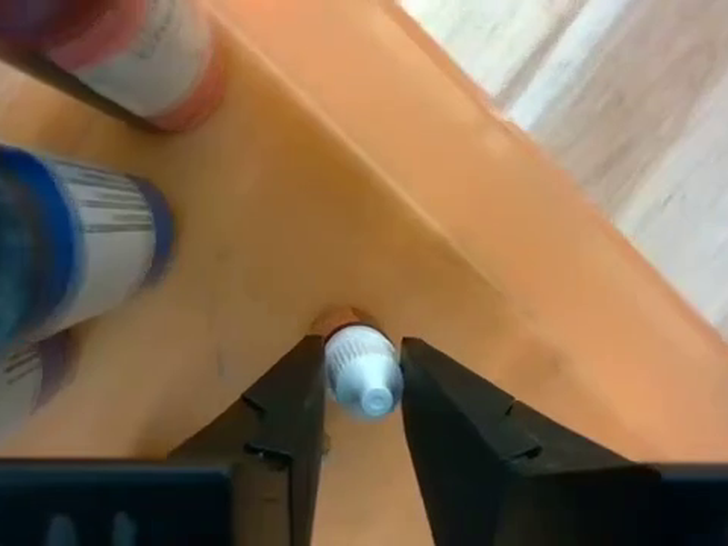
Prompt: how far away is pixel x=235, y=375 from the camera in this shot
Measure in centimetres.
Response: About 13.4 cm.

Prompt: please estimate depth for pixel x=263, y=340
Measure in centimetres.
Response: About 13.4 cm.

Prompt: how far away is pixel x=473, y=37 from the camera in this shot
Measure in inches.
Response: About 5.3 in.

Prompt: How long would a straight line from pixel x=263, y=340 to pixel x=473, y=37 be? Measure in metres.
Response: About 0.100 m.

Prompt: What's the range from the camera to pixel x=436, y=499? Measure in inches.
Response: About 3.3 in.

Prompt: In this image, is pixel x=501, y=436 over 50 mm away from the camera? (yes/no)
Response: Yes.

